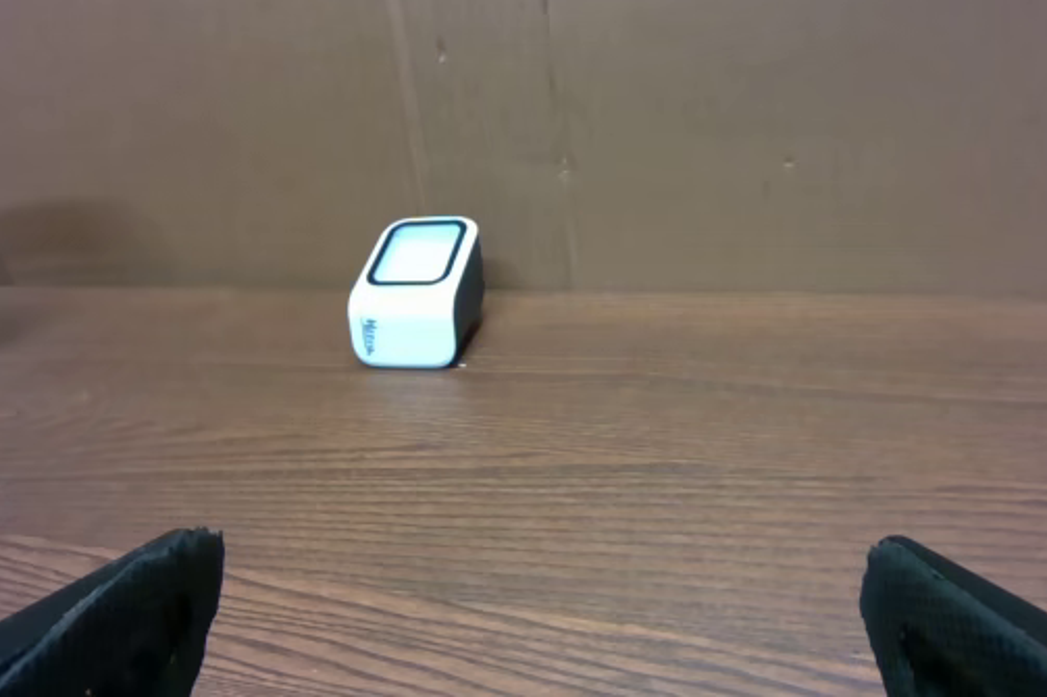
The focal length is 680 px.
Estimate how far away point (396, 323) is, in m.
0.522
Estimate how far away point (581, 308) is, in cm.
61.1
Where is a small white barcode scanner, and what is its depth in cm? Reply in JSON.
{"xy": [417, 294], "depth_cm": 52.2}
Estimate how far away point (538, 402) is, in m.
0.476
